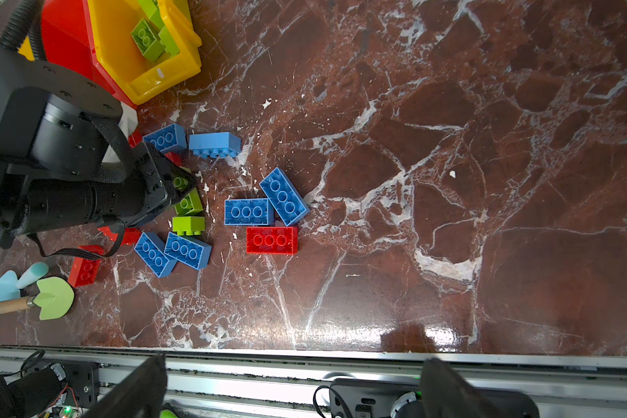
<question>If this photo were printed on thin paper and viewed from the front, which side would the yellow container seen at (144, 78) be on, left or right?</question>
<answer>left</answer>
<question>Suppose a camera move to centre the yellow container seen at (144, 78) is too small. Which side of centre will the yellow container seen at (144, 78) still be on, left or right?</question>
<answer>left</answer>
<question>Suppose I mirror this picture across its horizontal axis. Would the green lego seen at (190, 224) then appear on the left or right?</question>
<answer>left</answer>
